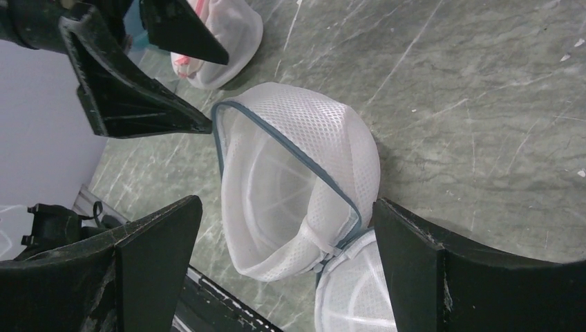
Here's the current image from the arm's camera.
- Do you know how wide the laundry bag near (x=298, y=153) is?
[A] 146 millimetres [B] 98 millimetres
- A
